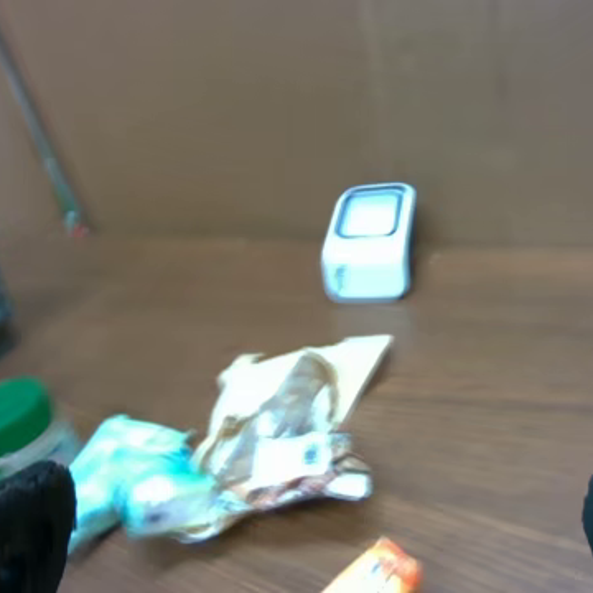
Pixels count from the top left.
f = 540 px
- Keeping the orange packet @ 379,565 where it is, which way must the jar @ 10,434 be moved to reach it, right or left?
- Right
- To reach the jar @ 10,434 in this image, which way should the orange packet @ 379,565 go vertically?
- Up
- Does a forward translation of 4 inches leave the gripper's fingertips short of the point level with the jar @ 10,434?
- Yes
